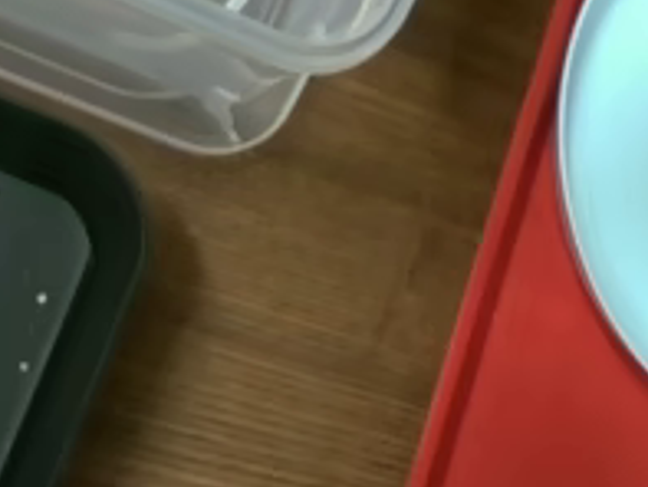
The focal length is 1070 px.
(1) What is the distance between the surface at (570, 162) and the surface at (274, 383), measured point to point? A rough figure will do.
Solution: 11 centimeters.
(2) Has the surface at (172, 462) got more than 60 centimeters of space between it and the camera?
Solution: No.
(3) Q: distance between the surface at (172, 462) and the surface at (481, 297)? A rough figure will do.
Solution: 10 centimeters.
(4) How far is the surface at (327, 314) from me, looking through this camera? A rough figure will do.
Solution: 31 centimeters.
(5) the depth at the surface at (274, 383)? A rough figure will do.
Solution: 30 centimeters.
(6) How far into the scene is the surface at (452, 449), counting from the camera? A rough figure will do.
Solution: 31 centimeters.
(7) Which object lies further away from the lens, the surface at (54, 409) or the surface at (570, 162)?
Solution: The surface at (570, 162).
